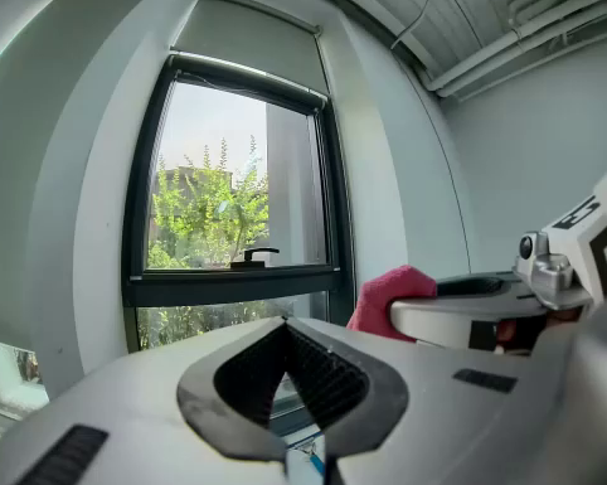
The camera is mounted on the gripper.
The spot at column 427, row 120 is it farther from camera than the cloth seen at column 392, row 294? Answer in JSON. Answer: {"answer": true}
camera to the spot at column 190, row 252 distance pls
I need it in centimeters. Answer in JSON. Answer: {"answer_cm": 57.5}
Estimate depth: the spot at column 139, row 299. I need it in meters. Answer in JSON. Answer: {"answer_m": 0.398}
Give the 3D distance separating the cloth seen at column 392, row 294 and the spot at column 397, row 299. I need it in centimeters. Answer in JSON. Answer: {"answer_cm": 0.6}
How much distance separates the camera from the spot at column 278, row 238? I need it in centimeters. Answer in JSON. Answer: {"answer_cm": 77.3}
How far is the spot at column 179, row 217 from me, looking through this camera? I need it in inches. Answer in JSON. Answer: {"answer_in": 21.9}
